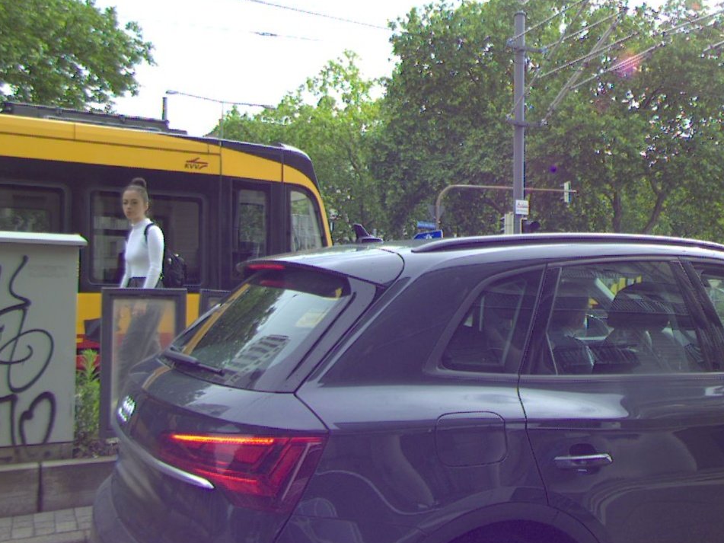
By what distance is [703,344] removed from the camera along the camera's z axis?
8.94ft

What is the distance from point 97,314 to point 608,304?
297 cm

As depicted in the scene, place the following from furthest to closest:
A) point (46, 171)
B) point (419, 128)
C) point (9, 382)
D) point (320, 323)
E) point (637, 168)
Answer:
1. point (419, 128)
2. point (637, 168)
3. point (46, 171)
4. point (9, 382)
5. point (320, 323)

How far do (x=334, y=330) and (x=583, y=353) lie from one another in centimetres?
189

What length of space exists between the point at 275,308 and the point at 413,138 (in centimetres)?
4796

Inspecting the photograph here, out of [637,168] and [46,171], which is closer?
[46,171]

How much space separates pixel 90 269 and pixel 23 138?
5.62ft

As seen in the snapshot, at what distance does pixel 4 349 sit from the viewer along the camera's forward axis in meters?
4.40

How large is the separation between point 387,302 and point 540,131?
36.6 metres

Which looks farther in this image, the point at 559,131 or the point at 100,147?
the point at 559,131

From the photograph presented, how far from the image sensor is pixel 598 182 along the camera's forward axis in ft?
141

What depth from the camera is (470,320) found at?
2359mm

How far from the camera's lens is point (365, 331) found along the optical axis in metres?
2.14

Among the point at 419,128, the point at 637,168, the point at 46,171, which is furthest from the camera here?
the point at 419,128

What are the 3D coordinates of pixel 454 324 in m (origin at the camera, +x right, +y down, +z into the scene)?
(0.31, 0.16, 2.41)

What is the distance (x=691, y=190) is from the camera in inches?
1617

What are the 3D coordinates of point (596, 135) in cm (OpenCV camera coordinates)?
(1125, -624, 3482)

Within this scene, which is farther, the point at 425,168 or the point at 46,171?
the point at 425,168

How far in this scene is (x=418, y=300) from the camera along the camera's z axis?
2246 mm

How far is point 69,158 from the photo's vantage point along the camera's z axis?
395 inches

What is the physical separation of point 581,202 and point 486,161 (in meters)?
15.1

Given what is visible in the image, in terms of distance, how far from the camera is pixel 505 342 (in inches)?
90.8

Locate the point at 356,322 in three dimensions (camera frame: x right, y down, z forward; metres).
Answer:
(-0.01, 0.14, 2.14)
